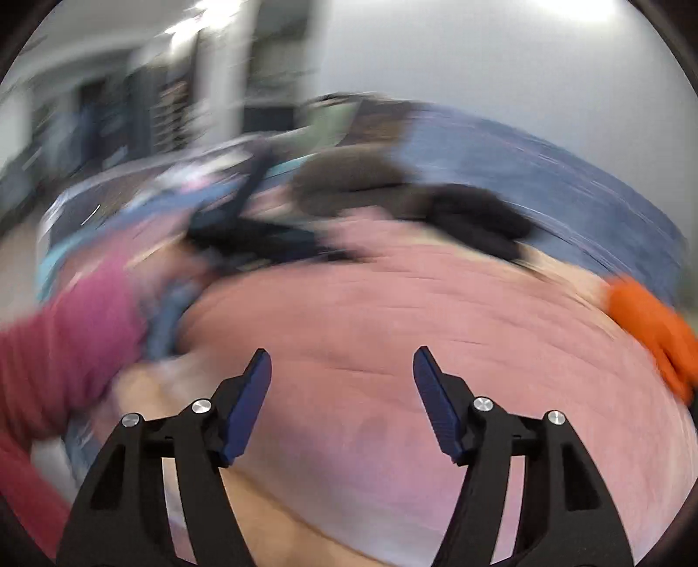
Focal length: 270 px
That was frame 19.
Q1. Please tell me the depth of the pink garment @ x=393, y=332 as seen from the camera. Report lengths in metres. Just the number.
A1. 0.215

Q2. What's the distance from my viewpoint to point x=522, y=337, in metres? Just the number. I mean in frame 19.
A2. 0.232

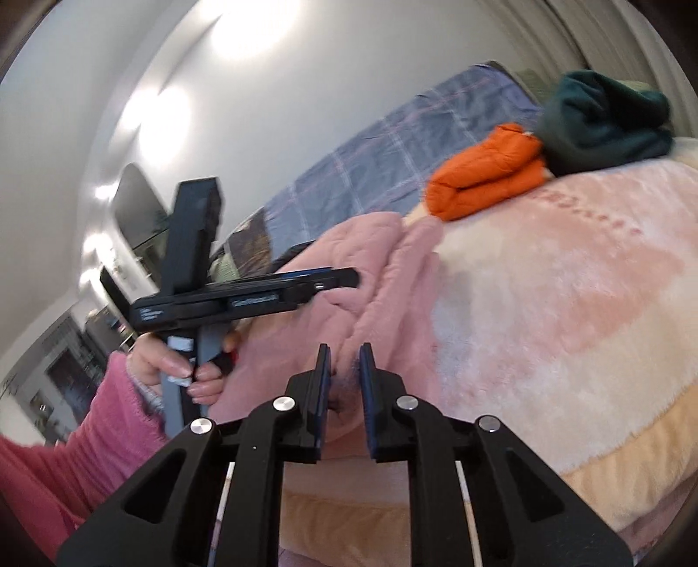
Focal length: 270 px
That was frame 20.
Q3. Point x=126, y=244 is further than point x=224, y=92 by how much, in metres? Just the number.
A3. 1.159

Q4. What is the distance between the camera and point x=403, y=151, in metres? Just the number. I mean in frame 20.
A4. 1.058

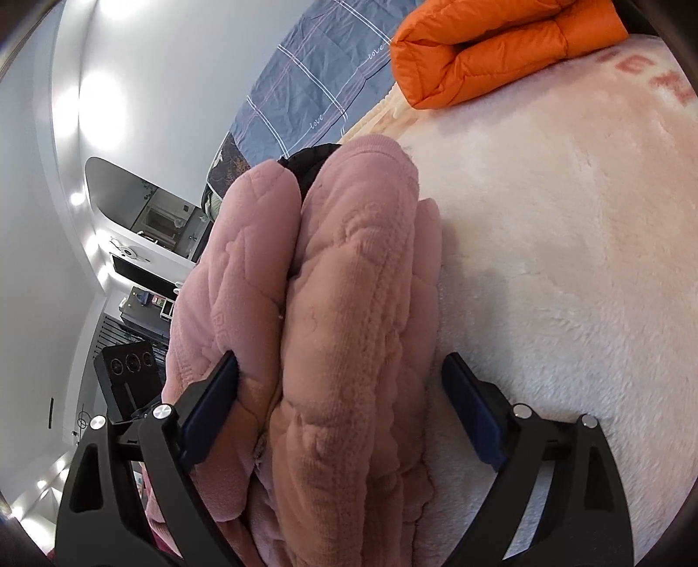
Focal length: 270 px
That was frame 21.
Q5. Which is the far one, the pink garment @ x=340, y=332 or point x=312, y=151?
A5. point x=312, y=151

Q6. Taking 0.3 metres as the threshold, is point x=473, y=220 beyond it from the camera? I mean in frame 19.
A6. yes

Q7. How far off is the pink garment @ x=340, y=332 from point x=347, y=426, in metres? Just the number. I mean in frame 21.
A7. 0.026

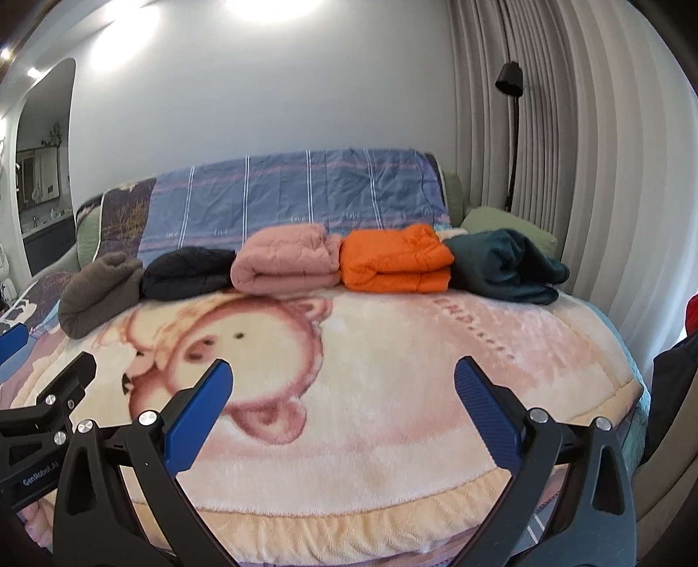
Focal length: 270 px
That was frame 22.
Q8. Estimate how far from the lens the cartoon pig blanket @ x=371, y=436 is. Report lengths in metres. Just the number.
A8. 0.232

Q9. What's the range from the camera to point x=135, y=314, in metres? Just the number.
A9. 0.431

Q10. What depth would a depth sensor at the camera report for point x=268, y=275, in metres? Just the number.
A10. 0.491

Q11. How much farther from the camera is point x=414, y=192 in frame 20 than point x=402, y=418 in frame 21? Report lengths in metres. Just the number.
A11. 0.917

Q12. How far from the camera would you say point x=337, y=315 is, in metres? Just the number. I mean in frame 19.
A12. 0.218

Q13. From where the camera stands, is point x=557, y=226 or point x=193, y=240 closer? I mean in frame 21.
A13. point x=557, y=226

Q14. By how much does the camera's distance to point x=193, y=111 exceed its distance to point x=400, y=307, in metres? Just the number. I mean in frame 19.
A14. 2.054

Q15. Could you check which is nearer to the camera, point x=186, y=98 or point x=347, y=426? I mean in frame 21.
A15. point x=347, y=426

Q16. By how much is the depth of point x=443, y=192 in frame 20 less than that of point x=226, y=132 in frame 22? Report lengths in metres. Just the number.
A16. 0.774

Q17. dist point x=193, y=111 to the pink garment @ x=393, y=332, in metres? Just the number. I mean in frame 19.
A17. 3.453

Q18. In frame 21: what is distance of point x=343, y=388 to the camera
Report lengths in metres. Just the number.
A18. 0.065

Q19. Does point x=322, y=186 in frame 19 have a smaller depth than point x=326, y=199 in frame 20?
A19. yes

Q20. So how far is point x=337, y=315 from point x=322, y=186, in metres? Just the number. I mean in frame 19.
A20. 0.336

